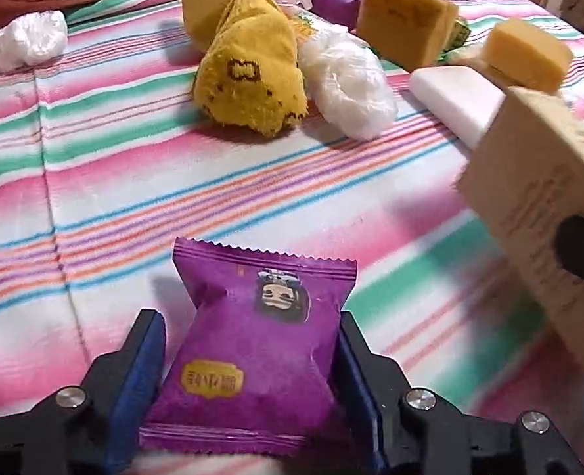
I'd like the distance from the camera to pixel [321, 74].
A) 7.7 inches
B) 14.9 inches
A
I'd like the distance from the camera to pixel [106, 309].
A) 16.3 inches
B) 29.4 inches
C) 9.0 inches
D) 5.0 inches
D
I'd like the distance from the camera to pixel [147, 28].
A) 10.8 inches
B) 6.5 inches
A
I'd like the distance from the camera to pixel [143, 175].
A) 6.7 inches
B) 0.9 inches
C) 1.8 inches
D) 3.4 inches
A
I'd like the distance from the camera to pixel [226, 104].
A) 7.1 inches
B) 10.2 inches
A
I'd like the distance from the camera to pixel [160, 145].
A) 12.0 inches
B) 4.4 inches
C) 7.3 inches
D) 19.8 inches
C
